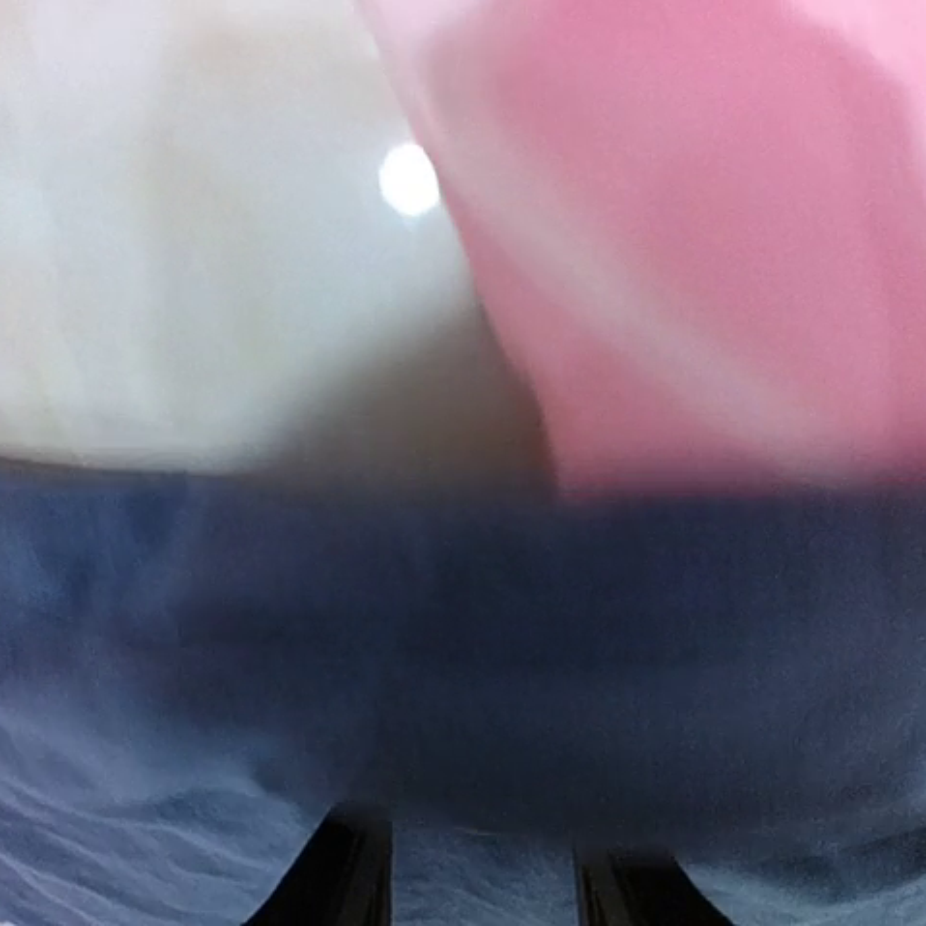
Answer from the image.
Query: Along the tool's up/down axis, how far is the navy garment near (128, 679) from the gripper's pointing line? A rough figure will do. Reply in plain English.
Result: To bring the jaws onto the navy garment near (128, 679) vertically in the wrist view, the gripper should travel 2 cm up.
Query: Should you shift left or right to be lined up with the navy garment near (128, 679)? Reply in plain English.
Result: To grasp the navy garment near (128, 679), the jaws have to slide left.
